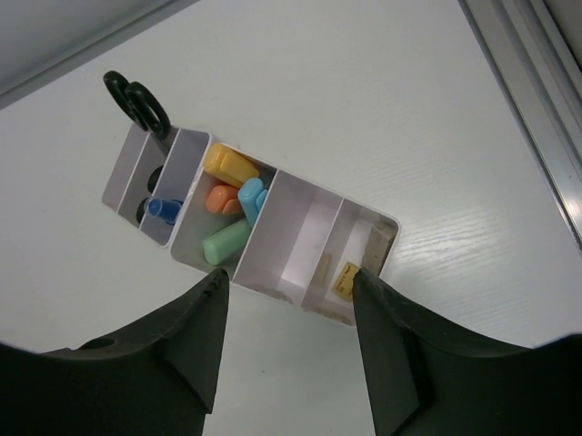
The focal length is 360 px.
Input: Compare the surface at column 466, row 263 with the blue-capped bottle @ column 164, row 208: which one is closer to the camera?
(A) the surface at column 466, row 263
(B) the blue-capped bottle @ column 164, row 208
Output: B
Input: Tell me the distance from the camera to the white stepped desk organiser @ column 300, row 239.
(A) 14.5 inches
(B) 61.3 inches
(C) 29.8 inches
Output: A
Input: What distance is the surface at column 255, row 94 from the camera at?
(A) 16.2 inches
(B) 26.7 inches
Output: A
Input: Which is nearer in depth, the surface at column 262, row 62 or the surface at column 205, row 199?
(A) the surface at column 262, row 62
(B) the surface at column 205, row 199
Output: B
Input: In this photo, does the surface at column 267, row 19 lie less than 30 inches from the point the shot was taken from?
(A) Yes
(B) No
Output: A
